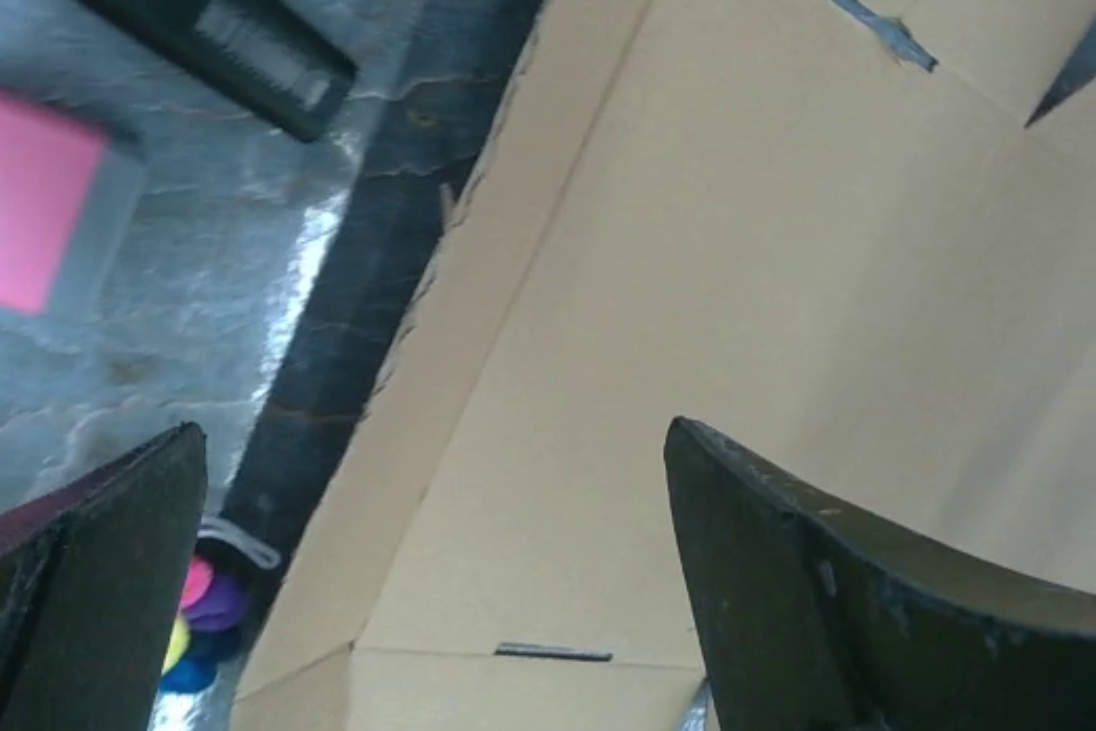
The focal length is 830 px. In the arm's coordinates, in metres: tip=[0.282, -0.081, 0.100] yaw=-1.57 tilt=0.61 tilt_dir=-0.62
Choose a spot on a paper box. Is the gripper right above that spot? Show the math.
Paper box: at (763, 209)
Where the gripper would land: (312, 280)
Error right in the picture ≈ 0.155 m
Error up in the picture ≈ 0.004 m
Picture right, in the arm's axes = (cos(yaw), sin(yaw)) = (cos(-1.57), sin(-1.57)) = (0.001, -1.000)
Picture up, in the arm's axes = (-sin(yaw), cos(yaw)) = (1.000, 0.001)
Move = error right × picture right + error up × picture up = 0.155 × (0.001, -1.000) + 0.004 × (1.000, 0.001) = (0.004, -0.155) m
New position = tip + move = (0.282, -0.081) + (0.004, -0.155) = (0.286, -0.236) m
Distance to move = √(0.004² + (-0.155)²) = 0.155 m
Lined up (within 0.02 m)? 0.155 ≥ 0.02, so no
